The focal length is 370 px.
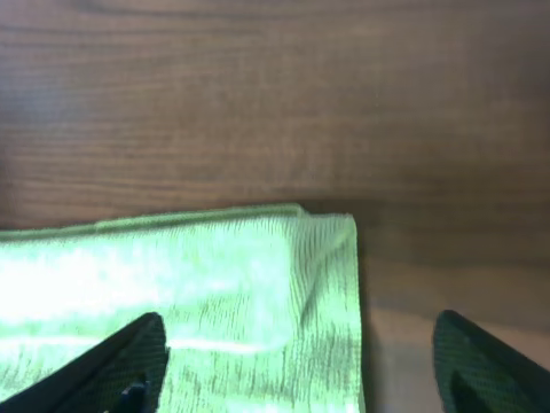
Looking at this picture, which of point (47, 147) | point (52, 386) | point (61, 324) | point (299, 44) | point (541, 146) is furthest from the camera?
point (47, 147)

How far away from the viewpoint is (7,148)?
10.53 inches

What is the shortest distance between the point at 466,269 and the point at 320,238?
0.071 meters

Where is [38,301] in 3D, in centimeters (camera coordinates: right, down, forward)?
(-12.6, 5.1, 20.4)

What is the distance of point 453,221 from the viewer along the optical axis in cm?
17.9

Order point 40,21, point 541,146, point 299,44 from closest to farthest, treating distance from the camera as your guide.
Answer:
point 541,146 < point 299,44 < point 40,21

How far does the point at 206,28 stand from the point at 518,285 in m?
0.237

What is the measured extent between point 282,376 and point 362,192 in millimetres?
99

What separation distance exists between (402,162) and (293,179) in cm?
5.9

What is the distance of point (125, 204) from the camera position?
0.758ft

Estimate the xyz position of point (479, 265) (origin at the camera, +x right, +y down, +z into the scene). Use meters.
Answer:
(0.097, 0.028, 0.171)

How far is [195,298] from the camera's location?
0.617 feet

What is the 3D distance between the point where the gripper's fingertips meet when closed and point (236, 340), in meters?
0.092

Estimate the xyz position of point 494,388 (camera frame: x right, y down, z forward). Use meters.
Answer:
(0.038, 0.032, 0.062)

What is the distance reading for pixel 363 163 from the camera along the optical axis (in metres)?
0.198

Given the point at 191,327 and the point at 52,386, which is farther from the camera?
the point at 191,327

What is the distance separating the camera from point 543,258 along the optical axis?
164 mm

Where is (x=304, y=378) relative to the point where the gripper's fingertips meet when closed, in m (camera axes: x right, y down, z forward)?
(0.009, 0.045, 0.077)

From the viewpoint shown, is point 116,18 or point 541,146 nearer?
point 541,146

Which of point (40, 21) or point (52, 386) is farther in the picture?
point (40, 21)

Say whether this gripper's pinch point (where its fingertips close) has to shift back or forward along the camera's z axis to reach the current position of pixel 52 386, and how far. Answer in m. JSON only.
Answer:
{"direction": "back", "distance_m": 0.030}

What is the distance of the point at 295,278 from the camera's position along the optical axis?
0.562ft

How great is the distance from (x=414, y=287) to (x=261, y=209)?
0.088 metres

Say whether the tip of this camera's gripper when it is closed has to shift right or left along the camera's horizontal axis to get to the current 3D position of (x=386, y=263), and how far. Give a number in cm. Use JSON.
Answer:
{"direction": "right", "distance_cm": 5.1}

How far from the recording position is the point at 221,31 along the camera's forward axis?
0.803 ft

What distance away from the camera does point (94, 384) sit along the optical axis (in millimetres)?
69

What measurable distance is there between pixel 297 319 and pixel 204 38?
18.9 centimetres
